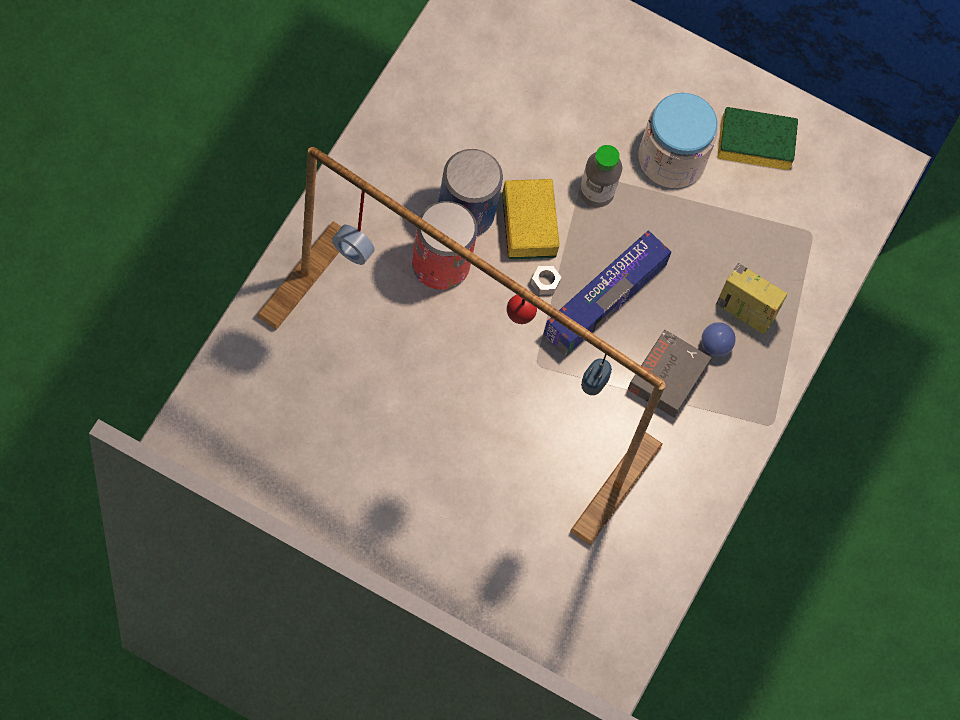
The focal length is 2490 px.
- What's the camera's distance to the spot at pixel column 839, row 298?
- About 3.17m.
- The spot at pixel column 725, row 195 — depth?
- About 3.21m.
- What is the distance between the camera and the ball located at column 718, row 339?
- About 3.09m.
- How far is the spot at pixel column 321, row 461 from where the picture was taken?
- About 3.03m.
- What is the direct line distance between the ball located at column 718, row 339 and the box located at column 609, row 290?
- About 0.15m.
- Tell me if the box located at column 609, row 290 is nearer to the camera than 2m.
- No.
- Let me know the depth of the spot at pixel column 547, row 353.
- About 3.11m.
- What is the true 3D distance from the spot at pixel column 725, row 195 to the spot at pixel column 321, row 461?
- About 0.64m.
